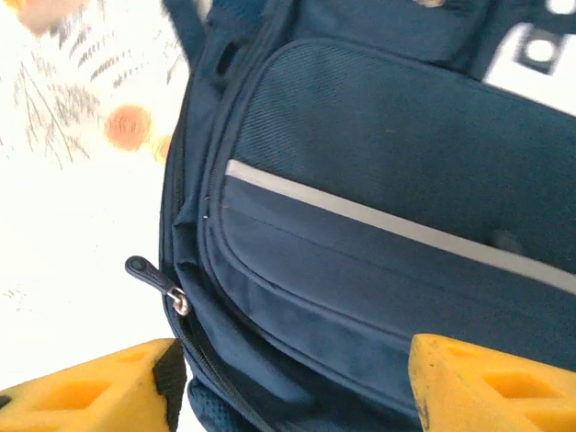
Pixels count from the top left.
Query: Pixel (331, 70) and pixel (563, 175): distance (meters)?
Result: about 0.139 meters
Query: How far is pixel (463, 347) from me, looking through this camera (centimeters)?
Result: about 8.1 centimeters
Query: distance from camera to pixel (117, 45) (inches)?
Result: about 11.8 inches
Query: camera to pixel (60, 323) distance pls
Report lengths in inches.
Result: about 10.5 inches
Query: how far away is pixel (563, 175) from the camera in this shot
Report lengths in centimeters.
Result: about 18.5 centimeters
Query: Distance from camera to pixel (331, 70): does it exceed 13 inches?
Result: nope
